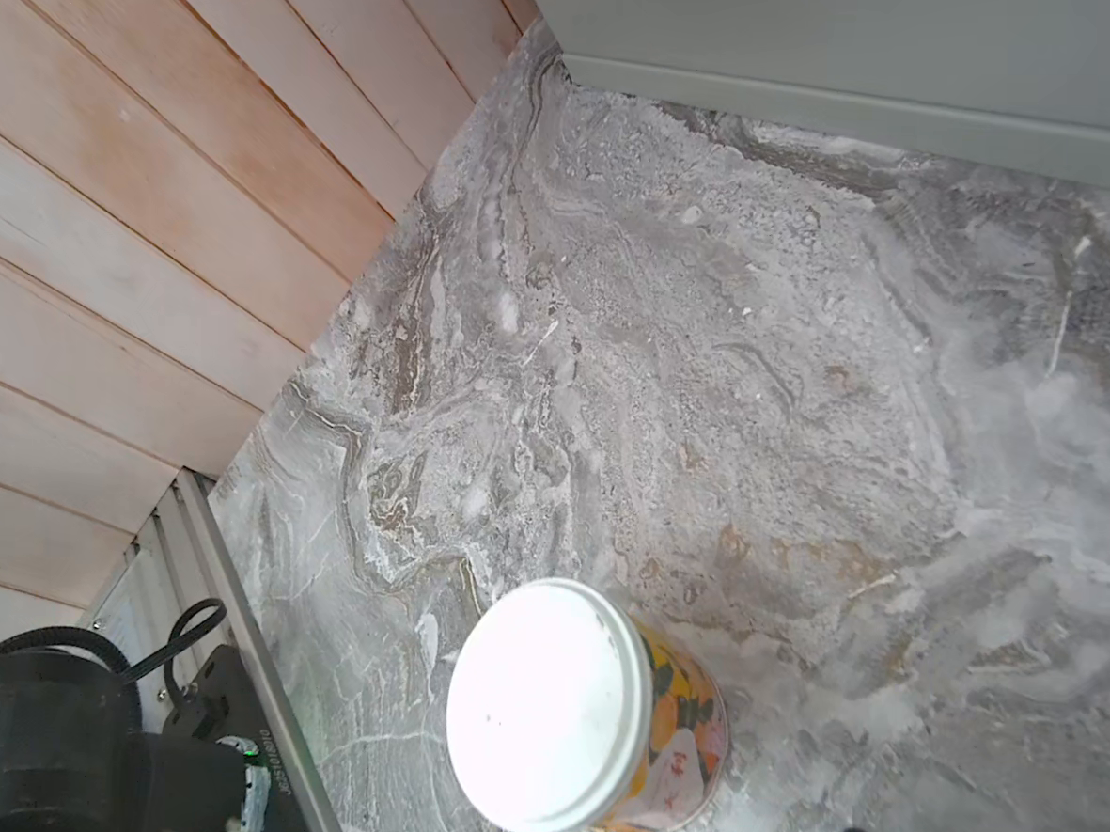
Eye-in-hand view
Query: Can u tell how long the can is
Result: 3.5 inches
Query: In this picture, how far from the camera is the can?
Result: 6.7 inches
